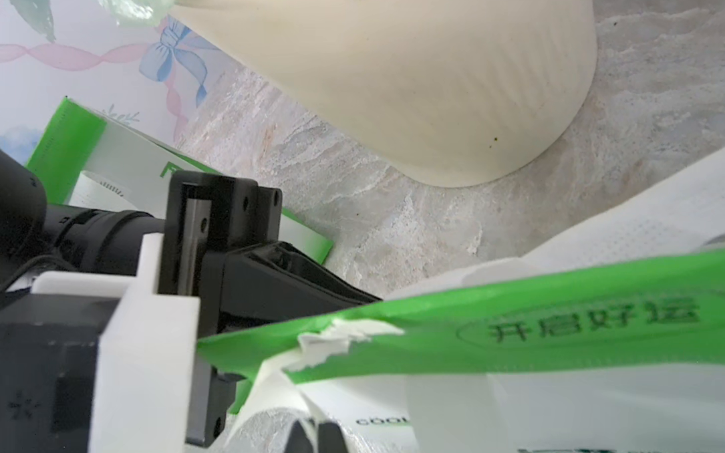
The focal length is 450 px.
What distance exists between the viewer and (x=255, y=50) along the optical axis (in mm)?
236

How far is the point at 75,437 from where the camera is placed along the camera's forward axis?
0.315 ft

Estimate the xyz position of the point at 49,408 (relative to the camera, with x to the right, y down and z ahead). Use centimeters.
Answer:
(-6.7, 3.6, 9.4)

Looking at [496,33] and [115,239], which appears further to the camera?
[496,33]

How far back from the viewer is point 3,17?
0.546m

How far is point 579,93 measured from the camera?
0.365m

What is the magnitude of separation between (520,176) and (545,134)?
1.67 inches

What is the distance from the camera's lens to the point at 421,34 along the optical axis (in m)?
0.230

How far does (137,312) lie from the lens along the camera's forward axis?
10.1 cm

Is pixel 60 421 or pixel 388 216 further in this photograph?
pixel 388 216

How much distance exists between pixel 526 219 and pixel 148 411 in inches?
13.39

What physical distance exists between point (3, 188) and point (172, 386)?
0.115 metres

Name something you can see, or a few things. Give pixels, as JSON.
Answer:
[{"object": "small torn scrap", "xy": [331, 336]}]

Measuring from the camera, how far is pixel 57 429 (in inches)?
3.74

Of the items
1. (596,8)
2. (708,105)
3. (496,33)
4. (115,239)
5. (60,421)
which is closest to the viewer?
(60,421)

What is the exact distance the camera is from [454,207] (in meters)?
0.420

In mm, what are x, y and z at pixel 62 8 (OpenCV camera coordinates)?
(-423, -287, 581)

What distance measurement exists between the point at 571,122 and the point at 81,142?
1.254 ft
